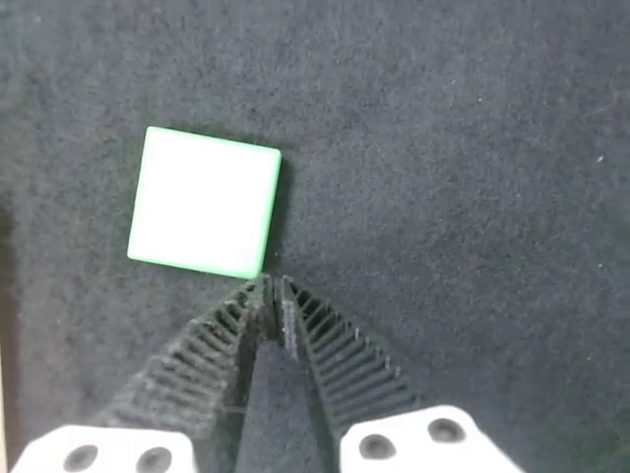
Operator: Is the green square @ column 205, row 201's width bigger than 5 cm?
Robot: No
